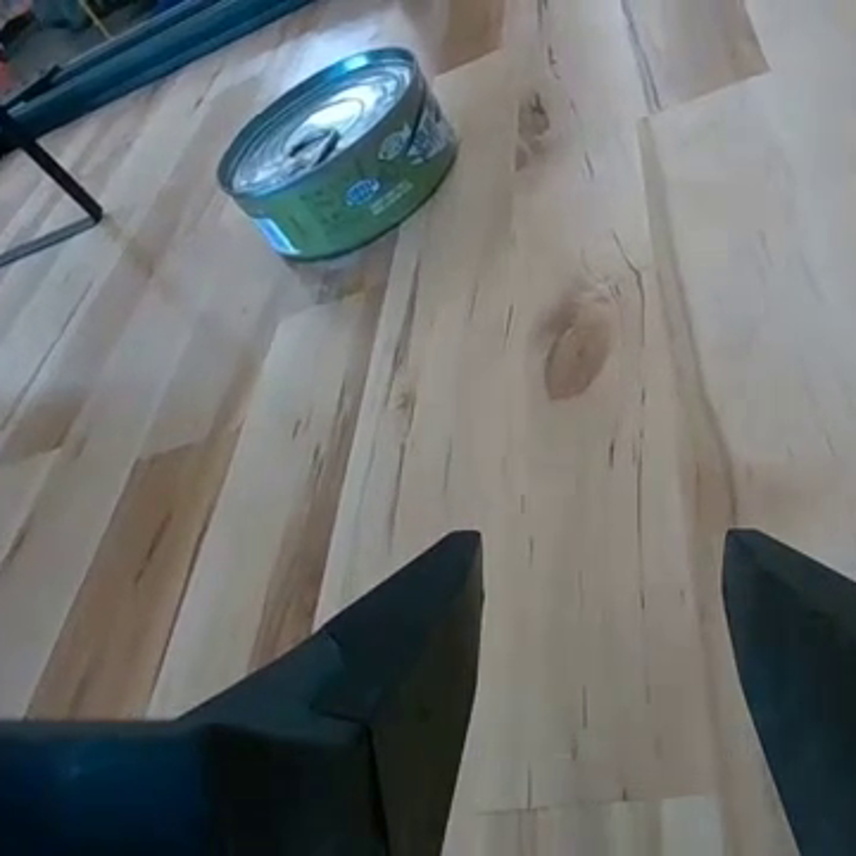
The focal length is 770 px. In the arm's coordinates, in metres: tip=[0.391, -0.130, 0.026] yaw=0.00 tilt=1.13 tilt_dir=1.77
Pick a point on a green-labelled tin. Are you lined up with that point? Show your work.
Green-labelled tin: pixel (341, 153)
Spot straight below the gripper: (681, 676)
Error right in the image ≈ -0.084 m
Error up in the image ≈ 0.180 m
Image right, in the arm's axes = (cos(yaw), sin(yaw)) = (cos(0.00), sin(0.00)) = (1.000, 0.000)
Image up, in the arm's axes = (-sin(yaw), cos(yaw)) = (0.000, 1.000)
Move = error right × image right + error up × image up = -0.084 × (1.000, 0.000) + 0.180 × (0.000, 1.000) = (-0.084, 0.180) m
Target = tip + move = (0.391, -0.130) + (-0.084, 0.180) = (0.307, 0.050) m
Length of the move = √((-0.084)² + 0.180²) = 0.199 m
Lined up (within 0.02 m)? 0.199 ≥ 0.02, so no
